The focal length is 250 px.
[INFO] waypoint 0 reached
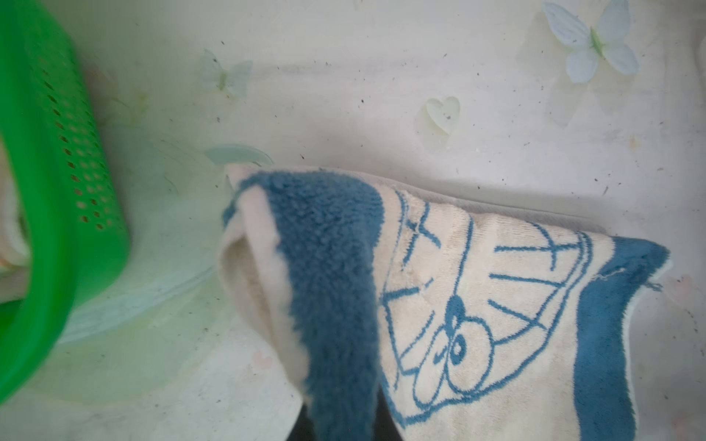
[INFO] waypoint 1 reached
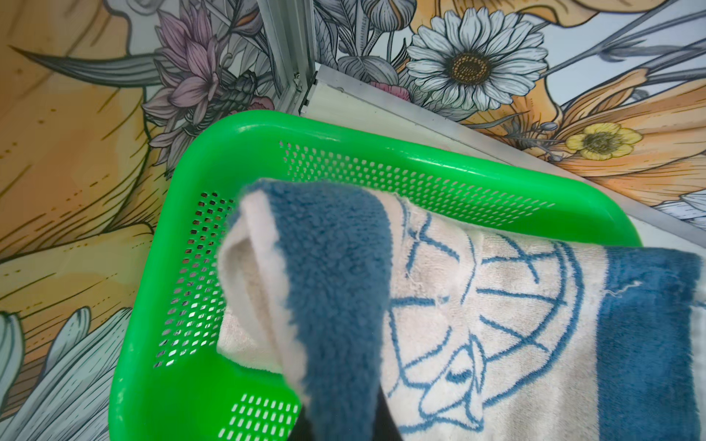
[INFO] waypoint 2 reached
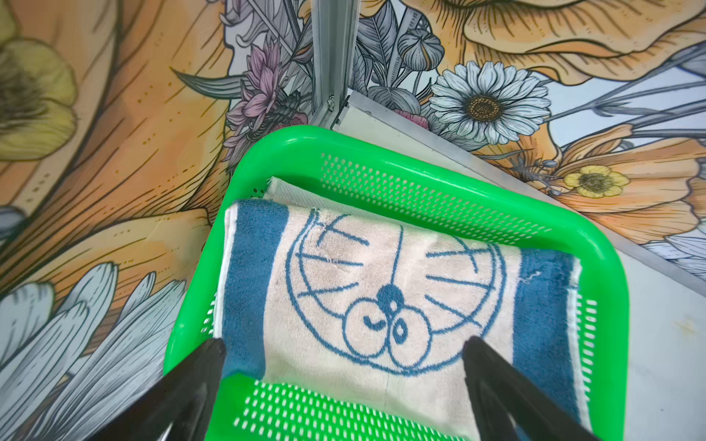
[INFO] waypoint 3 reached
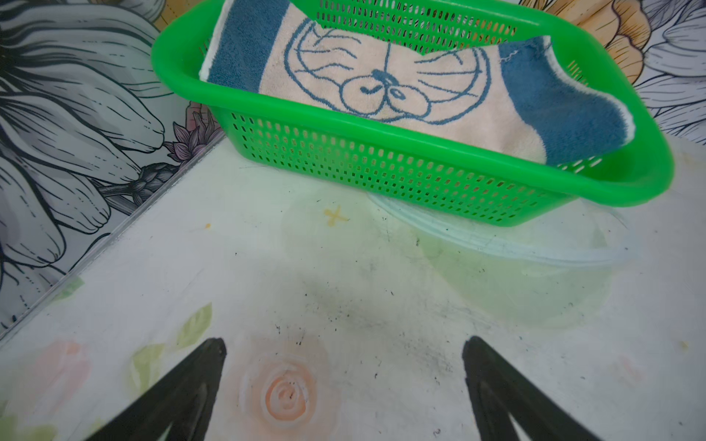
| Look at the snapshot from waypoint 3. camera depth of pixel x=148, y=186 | 274 mm |
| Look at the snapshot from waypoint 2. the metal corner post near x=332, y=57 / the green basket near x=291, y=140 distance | 135 mm |
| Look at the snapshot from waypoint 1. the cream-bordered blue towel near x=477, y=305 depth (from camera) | 161 mm |
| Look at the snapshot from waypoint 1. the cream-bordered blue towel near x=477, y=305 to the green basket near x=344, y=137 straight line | 147 mm |
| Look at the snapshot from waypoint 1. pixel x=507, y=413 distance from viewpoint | 157 mm |
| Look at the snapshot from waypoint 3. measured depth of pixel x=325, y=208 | 237 mm |
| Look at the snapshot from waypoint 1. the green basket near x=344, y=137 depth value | 198 mm |
